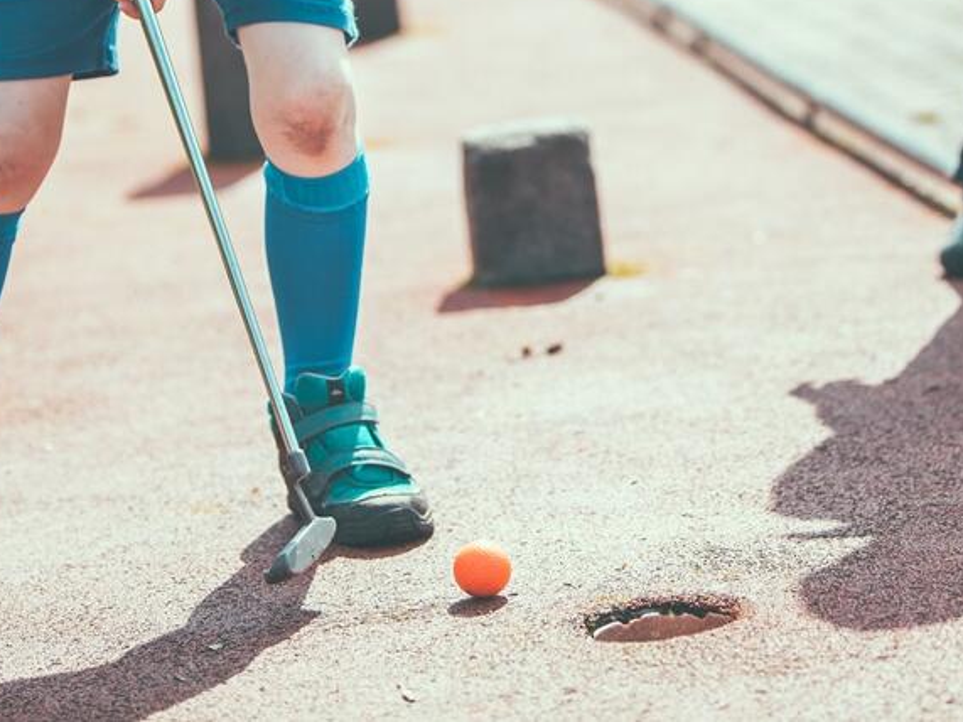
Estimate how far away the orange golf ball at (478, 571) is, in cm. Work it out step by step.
Opposite edges: (451, 570), (512, 570)
True span ≈ 9.4 cm
Span in pixels = 512 - 451 = 61 px
Focal length ≈ 2420 px
Depth = focal length × true span / span in pixels = 2420 × 9.4 / 61 = 372.9 cm
